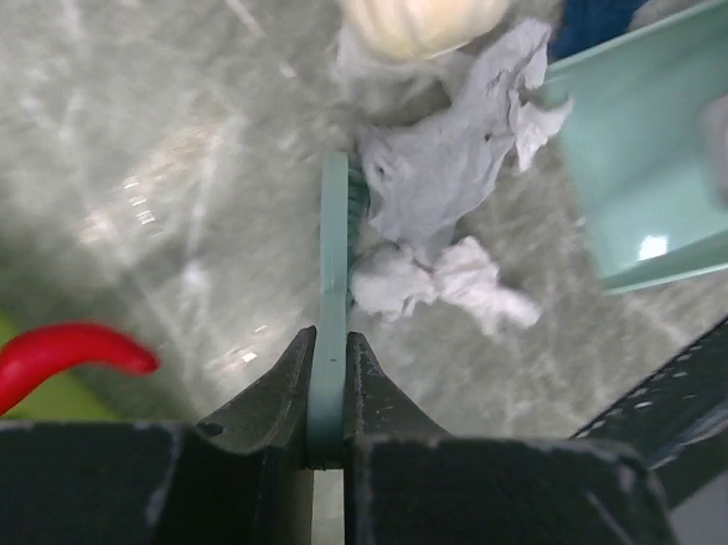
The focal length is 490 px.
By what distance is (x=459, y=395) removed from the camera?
12.82 inches

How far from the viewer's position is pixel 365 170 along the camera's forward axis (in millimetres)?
263

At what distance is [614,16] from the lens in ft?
0.87

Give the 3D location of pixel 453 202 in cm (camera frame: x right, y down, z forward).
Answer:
(4.9, -3.9, 27.1)

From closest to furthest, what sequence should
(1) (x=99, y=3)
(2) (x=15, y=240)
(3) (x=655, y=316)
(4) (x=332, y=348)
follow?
1. (4) (x=332, y=348)
2. (1) (x=99, y=3)
3. (2) (x=15, y=240)
4. (3) (x=655, y=316)

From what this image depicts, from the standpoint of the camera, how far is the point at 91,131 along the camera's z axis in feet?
0.80

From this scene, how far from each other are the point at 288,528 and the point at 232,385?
24.1 centimetres

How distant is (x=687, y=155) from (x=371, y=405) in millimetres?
286

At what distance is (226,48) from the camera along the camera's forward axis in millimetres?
245

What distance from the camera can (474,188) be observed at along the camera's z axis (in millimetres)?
270

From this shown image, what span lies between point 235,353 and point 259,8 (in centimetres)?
18.9

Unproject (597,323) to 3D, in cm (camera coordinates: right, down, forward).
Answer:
(15.7, 3.5, 32.8)

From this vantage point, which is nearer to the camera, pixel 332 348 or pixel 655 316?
pixel 332 348

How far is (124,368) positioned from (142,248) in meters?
0.13

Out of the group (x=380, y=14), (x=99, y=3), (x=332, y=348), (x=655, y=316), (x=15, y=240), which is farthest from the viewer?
(x=655, y=316)

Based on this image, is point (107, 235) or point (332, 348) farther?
point (107, 235)

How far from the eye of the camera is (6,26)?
226mm

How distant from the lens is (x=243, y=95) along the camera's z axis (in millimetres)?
252

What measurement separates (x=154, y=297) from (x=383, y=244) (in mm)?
134

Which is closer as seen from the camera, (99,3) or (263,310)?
(99,3)

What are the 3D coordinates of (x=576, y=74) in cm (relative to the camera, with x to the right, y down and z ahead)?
(11.9, -11.1, 27.6)

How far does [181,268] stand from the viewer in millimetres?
271

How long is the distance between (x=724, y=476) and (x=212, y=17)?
0.48 meters
